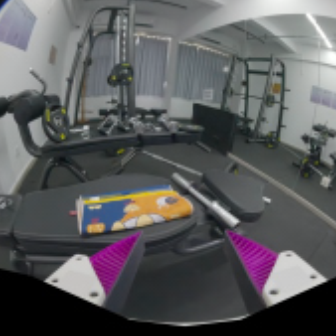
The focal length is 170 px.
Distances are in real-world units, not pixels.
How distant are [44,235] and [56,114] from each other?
2.641 ft

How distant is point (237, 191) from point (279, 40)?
190.38 inches

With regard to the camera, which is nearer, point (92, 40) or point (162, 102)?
point (92, 40)

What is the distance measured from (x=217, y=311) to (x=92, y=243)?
0.74 m

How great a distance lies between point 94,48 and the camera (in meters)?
3.54

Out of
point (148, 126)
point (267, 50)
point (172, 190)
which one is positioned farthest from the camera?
point (267, 50)

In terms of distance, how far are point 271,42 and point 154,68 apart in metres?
3.95

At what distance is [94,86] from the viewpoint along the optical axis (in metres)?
4.07

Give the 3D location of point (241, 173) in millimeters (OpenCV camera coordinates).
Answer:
(1001, 81, 2235)

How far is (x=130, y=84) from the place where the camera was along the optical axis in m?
2.24

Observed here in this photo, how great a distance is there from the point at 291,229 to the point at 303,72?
15.292 ft

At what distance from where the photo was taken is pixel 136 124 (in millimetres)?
1121

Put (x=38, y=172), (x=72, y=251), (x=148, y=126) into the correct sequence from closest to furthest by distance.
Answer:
1. (x=72, y=251)
2. (x=148, y=126)
3. (x=38, y=172)

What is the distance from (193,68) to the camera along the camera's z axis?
4866 mm

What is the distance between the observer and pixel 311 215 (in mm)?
1406

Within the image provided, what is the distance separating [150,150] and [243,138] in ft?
9.06

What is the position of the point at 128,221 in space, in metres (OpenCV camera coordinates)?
(-0.116, 0.153, 0.476)

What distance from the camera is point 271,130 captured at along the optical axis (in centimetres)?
432.4

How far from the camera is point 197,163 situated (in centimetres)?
233.9

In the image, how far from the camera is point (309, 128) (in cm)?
354.3

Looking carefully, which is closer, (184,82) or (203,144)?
(203,144)

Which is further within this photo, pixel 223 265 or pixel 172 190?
pixel 223 265

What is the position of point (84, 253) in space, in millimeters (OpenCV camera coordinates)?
(-245, 241, 411)
